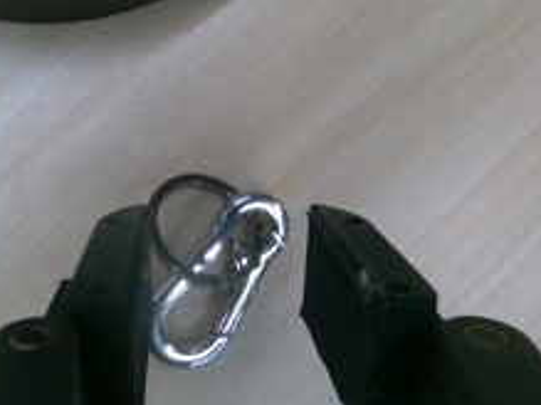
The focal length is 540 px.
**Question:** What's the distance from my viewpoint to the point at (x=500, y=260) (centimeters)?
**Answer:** 16.6

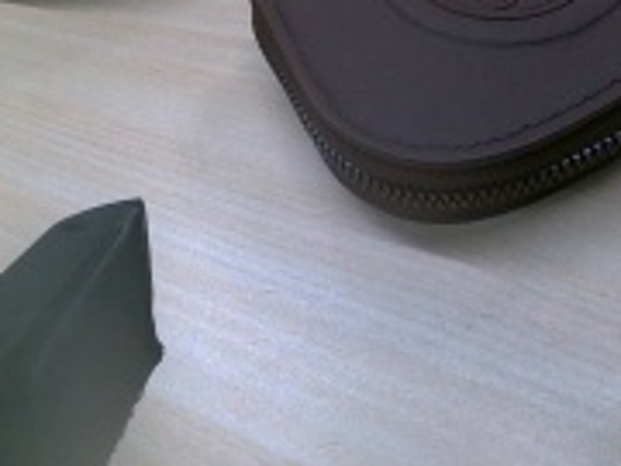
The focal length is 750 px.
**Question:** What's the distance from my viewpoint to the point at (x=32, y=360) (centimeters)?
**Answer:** 6.8

